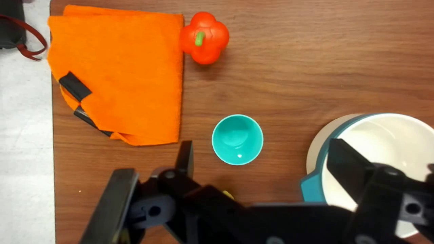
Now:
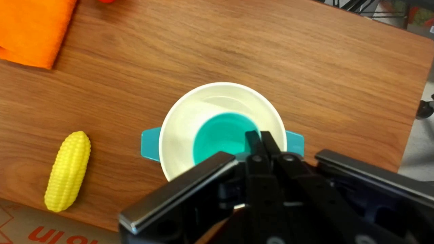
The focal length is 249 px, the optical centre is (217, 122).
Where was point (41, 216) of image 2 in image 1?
out of view
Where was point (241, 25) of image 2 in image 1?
[347, 44]
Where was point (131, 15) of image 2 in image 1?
[235, 67]
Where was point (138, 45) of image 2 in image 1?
[250, 94]
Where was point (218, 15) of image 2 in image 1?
[321, 42]
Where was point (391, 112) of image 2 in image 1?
out of view
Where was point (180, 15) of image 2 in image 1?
[283, 53]
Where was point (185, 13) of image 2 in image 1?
[288, 49]
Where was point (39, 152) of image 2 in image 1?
hidden
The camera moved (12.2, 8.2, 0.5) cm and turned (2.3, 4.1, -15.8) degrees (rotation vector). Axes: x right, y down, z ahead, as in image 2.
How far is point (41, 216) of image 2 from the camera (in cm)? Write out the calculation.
In image 1: out of view, so can't triangulate
Estimated depth ≈ 29.8 cm
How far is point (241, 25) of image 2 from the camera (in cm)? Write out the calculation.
In image 1: (347, 44)
Lens distortion: small
Corrected for the turn = (347, 44) rotated by (-2.3, -4.1, 15.8) degrees = (338, 91)
Parallax in x = 338 - 241 = 97 px
Pixels from centre = 338 - 217 = 121 px
Depth = (focal length · move right - pixels from centre · move ahead) / parallax = (249 · 12.2 - 121 · 0.5) / 97 = (3037.8 - 60.5) / 97 = 2977.3 / 97 = 30.7 cm
